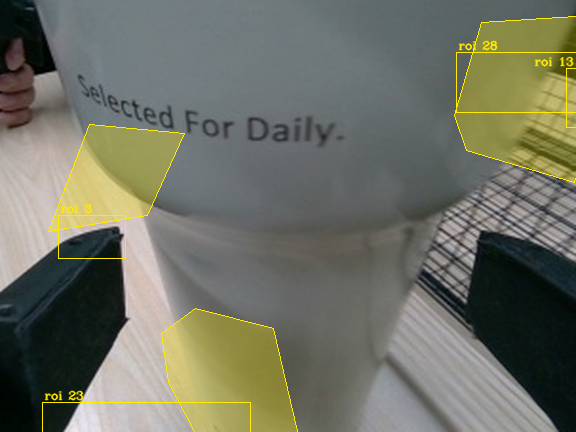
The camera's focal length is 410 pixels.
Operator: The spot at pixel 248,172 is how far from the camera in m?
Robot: 0.063
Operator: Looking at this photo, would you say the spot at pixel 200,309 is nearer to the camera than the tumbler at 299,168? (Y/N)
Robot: N
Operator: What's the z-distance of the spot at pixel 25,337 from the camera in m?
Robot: 0.057
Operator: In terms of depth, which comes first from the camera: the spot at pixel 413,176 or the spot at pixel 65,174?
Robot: spot at pixel 413,176
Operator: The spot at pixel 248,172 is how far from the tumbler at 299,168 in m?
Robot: 0.008
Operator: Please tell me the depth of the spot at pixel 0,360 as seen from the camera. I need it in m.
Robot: 0.057
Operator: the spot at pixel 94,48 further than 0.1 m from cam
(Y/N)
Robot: N
